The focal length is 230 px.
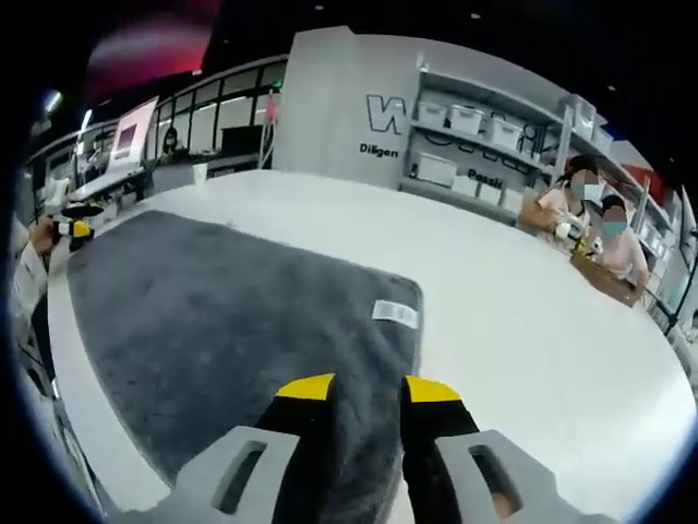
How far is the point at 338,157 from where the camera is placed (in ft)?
8.472

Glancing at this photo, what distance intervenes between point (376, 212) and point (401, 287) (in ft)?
1.243

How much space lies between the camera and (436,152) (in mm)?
2268

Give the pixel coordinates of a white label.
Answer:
[395, 313]

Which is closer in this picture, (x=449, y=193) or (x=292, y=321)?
(x=292, y=321)

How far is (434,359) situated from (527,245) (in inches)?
29.91

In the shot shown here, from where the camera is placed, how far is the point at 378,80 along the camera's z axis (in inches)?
79.07

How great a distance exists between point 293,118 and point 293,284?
2.963 metres

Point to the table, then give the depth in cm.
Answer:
(534, 295), 37.0 cm

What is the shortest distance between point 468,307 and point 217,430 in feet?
1.058

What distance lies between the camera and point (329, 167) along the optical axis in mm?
2653

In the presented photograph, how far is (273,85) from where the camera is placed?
8.775 feet

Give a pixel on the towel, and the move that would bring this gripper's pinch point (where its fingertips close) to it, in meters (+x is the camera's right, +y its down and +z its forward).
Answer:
(218,317), offset (-0.162, -0.008, 0.079)

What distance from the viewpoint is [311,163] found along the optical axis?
2.652m

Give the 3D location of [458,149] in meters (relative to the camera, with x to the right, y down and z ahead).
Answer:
(1.098, -1.391, 2.180)

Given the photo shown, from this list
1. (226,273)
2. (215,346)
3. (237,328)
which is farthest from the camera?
(226,273)

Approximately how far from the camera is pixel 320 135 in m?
2.469

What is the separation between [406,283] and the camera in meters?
0.317

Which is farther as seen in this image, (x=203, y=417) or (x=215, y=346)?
(x=215, y=346)

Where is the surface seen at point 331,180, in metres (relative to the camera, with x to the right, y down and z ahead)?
(-0.140, -0.419, 0.995)
